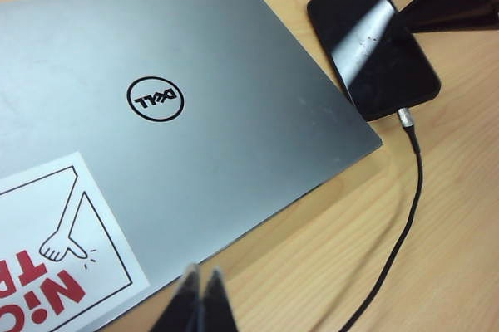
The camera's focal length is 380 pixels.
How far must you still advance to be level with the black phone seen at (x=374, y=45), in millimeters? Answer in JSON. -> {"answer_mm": 313}
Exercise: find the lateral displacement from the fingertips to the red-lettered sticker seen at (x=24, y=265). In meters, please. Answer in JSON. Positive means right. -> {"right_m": -0.099}
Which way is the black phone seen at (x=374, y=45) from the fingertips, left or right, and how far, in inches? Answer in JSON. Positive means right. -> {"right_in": 5.6}
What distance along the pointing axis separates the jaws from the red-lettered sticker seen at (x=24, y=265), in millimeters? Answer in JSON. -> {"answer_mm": 68}
